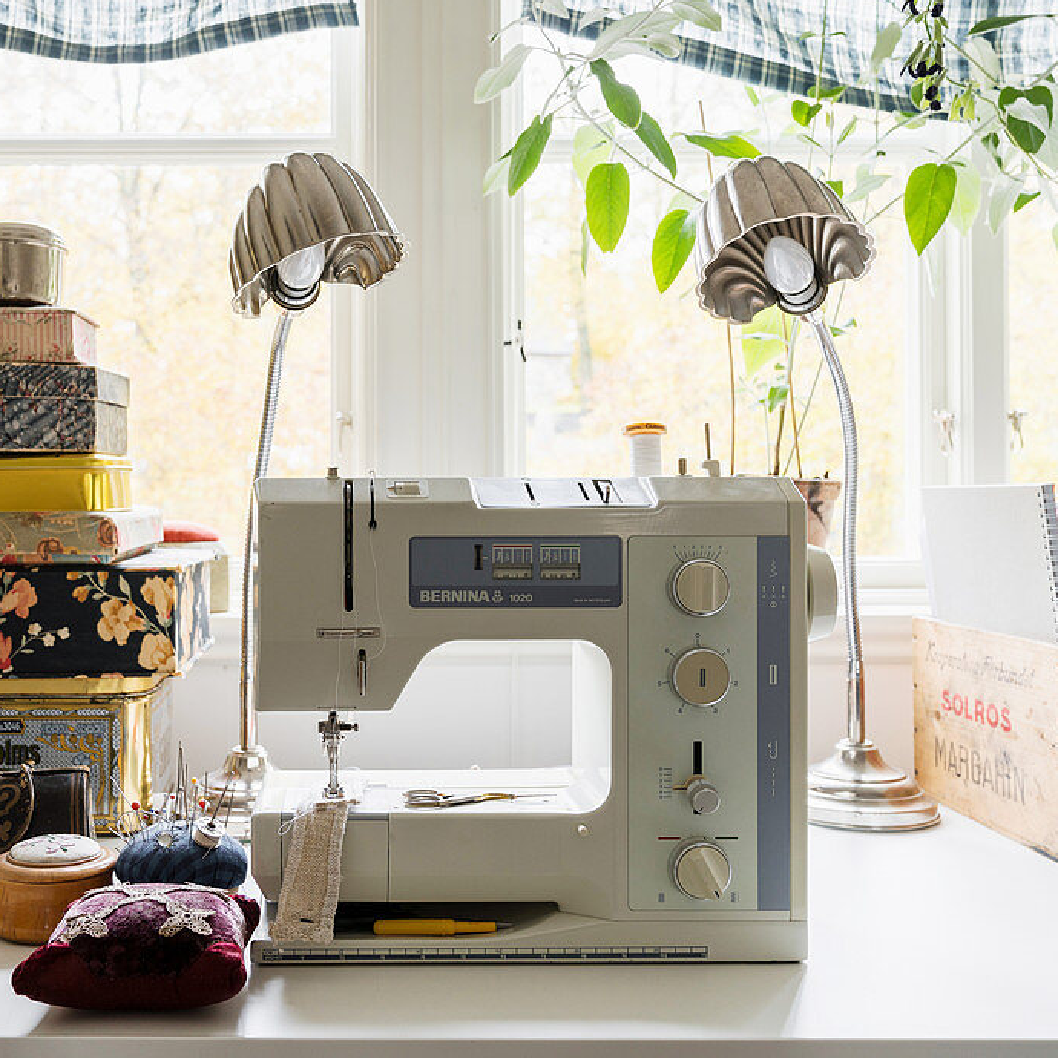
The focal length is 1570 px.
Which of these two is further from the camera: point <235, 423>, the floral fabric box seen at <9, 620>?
point <235, 423>
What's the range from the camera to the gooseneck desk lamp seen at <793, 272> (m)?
1.22
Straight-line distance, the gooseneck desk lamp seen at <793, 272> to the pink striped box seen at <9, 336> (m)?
0.62
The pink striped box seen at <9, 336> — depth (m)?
1.25
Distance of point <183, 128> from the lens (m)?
1.62
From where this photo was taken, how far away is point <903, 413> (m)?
1.64
